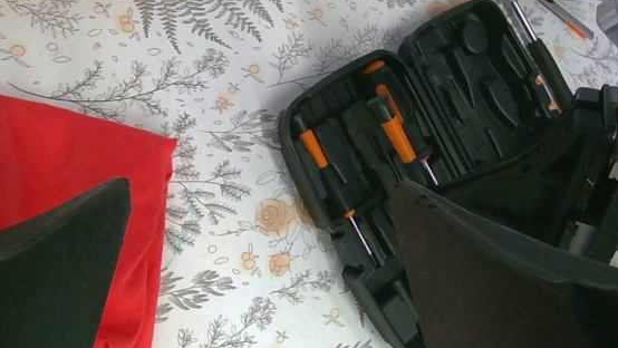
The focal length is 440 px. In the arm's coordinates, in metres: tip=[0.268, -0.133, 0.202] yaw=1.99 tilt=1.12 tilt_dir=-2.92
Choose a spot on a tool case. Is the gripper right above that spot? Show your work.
Tool case: at (466, 98)
Going straight down, the gripper lands at: (167, 205)
Offset right in the picture ~ 0.292 m
Offset up in the picture ~ 0.110 m
Picture right, in the arm's axes = (cos(yaw), sin(yaw)) = (cos(1.99), sin(1.99)) = (-0.407, 0.913)
Picture up, in the arm's axes = (-sin(yaw), cos(yaw)) = (-0.913, -0.407)
Move = offset right * picture right + offset up * picture up = 0.292 * (-0.407, 0.913) + 0.110 * (-0.913, -0.407) = (-0.219, 0.222) m
Target = tip + move = (0.268, -0.133) + (-0.219, 0.222) = (0.049, 0.089) m
Distance to move = sqrt((-0.219)**2 + 0.222**2) = 0.312 m
Lined up (within 0.02 m)? 0.312 >= 0.02, so no
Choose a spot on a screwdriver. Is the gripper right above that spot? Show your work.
Screwdriver: at (328, 172)
Going straight down, the gripper lands at: (167, 205)
Offset right in the picture ~ 0.121 m
Offset up in the picture ~ 0.027 m
Picture right, in the arm's axes = (cos(yaw), sin(yaw)) = (cos(1.99), sin(1.99)) = (-0.407, 0.913)
Picture up, in the arm's axes = (-sin(yaw), cos(yaw)) = (-0.913, -0.407)
Move = offset right * picture right + offset up * picture up = 0.121 * (-0.407, 0.913) + 0.027 * (-0.913, -0.407) = (-0.074, 0.099) m
Target = tip + move = (0.268, -0.133) + (-0.074, 0.099) = (0.194, -0.034) m
Distance to move = sqrt((-0.074)**2 + 0.099**2) = 0.124 m
Lined up (within 0.02 m)? 0.124 >= 0.02, so no
